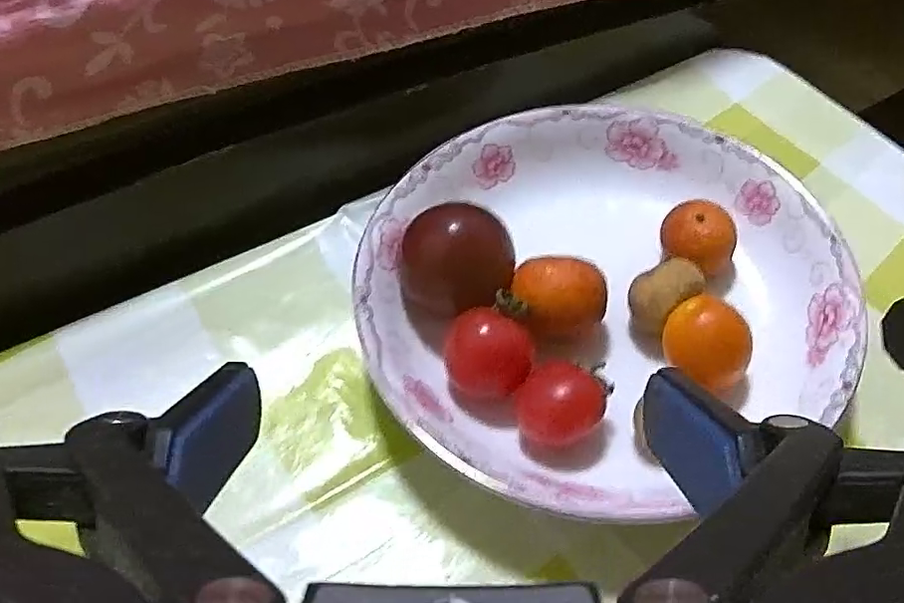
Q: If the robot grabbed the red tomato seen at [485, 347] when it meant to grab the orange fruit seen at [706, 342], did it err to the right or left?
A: Left.
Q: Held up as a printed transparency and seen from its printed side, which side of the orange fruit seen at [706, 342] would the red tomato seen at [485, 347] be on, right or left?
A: Left.
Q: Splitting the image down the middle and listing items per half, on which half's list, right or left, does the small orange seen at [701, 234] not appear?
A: Left.
